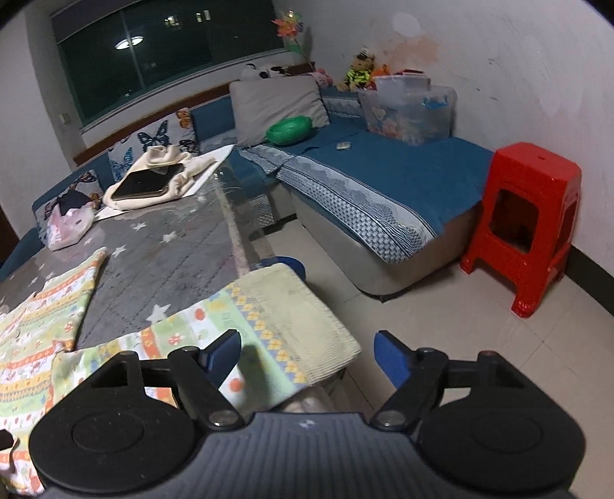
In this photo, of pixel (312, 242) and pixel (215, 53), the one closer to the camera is pixel (312, 242).
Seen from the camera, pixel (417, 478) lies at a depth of 1.5 inches.
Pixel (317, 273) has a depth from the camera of 45.9 inches.
